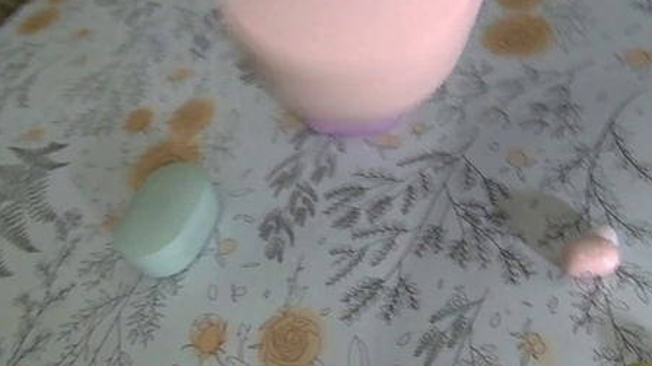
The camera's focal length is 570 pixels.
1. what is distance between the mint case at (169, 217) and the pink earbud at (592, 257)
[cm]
18.5 cm
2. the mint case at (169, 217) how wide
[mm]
45 mm
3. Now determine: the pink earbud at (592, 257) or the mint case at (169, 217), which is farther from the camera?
the mint case
